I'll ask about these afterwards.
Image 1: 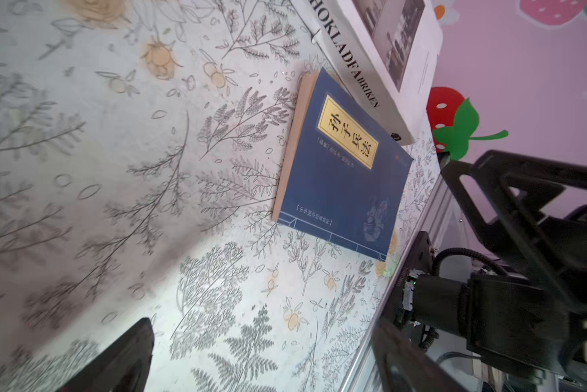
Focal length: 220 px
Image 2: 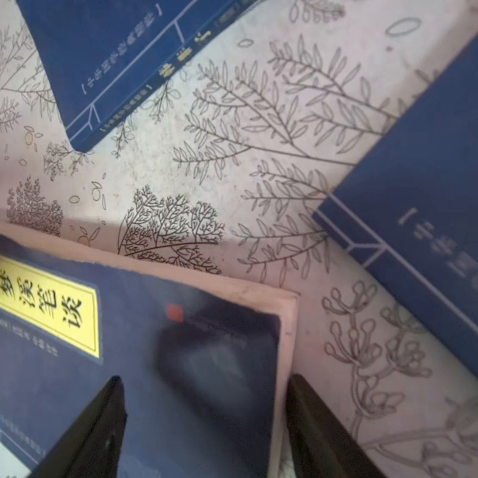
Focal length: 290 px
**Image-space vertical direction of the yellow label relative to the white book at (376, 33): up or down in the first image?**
Down.

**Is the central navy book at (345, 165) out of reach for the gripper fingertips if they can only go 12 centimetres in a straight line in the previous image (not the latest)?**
Yes.

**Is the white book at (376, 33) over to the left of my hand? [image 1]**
No.

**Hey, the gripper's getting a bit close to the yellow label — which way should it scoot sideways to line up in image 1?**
Right.

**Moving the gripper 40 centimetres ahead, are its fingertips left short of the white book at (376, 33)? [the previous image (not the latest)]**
No.

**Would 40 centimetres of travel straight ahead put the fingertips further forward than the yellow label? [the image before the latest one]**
Yes.

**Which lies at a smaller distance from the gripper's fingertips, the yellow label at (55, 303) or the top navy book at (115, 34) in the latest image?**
The yellow label.

